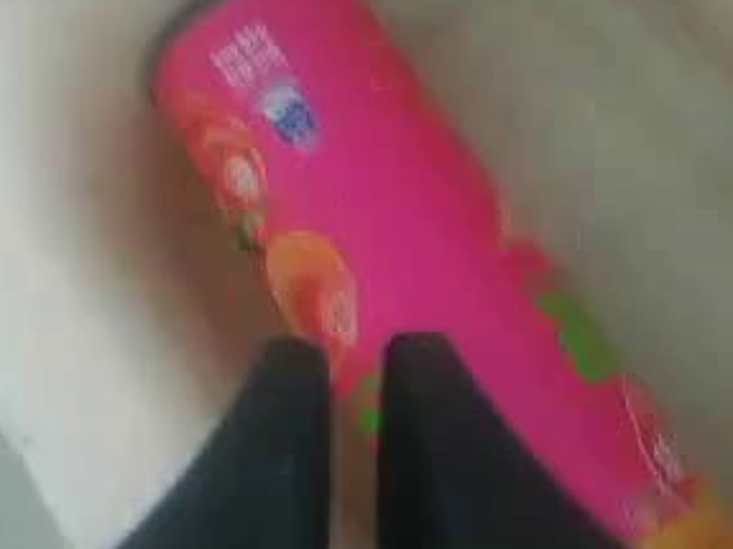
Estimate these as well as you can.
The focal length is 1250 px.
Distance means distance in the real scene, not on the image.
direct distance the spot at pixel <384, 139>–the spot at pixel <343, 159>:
1.2 centimetres.
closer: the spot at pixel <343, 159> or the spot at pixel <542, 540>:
The spot at pixel <542, 540>.
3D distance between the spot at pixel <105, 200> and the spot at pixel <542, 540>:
26.0 centimetres.
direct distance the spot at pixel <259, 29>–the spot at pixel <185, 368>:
9.8 centimetres.
